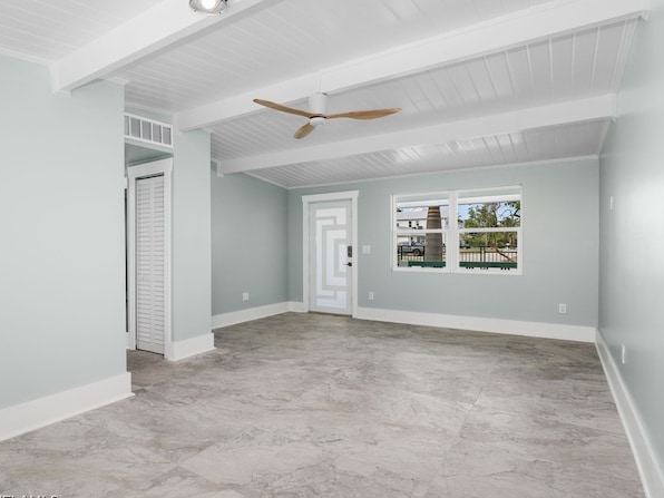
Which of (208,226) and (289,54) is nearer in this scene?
(289,54)

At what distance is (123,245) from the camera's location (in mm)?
3226

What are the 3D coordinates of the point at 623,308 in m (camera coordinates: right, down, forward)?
(2.09, 0.42, 2.93)

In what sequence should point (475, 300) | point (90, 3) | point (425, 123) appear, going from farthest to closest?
point (475, 300) > point (425, 123) > point (90, 3)

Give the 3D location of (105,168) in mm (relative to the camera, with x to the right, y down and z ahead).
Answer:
(-1726, -611, 3112)

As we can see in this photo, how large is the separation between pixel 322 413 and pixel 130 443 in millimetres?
1220

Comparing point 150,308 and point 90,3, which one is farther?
point 150,308

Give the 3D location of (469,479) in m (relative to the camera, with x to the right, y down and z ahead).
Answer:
(0.70, 1.17, 2.08)

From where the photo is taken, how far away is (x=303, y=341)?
5.10 metres

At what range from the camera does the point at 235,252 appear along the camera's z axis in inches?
245

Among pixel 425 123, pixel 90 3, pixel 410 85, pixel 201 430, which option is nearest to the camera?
pixel 90 3

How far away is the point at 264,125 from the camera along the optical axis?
4.41 meters

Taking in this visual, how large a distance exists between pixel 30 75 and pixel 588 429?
14.2 ft

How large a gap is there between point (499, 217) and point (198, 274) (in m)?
4.03

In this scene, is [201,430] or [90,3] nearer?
[90,3]

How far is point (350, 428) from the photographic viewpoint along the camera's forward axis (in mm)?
2659

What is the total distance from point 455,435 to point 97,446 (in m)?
2.17

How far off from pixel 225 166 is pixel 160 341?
8.73 feet

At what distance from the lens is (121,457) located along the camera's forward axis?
2294 millimetres

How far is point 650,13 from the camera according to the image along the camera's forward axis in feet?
6.80

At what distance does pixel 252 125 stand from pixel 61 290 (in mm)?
2512

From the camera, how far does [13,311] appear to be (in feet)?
8.55

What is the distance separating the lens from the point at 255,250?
663 cm
